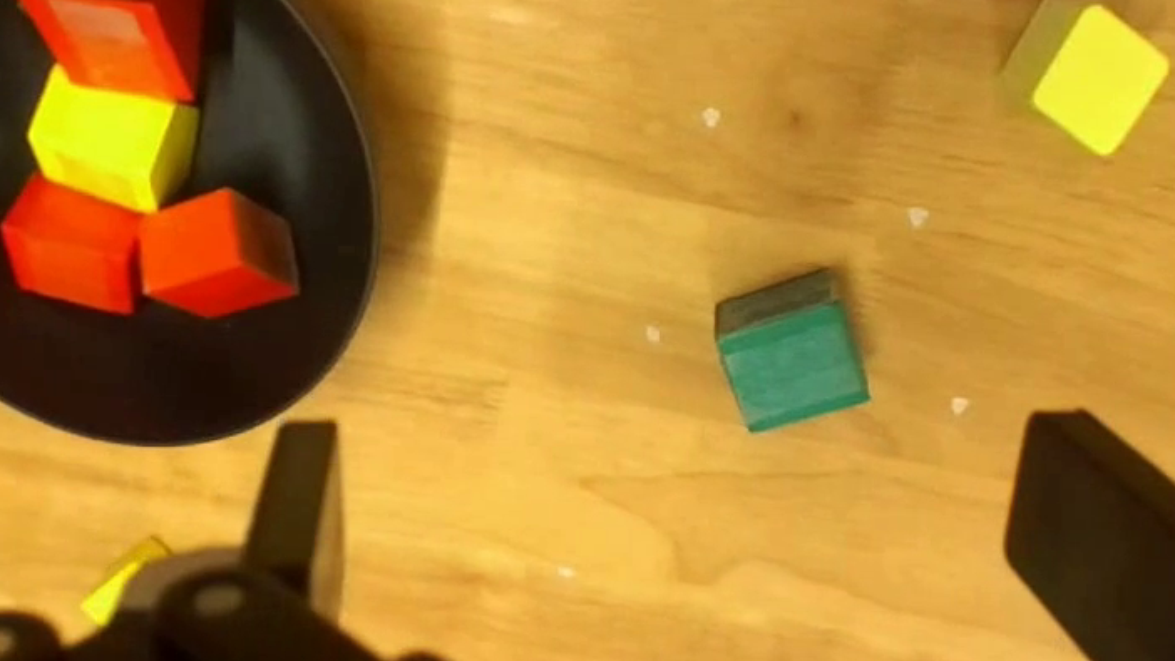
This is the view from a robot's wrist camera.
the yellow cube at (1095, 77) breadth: 4 centimetres
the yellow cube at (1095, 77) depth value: 33 centimetres
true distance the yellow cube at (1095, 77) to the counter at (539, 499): 23 centimetres
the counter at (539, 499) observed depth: 46 centimetres
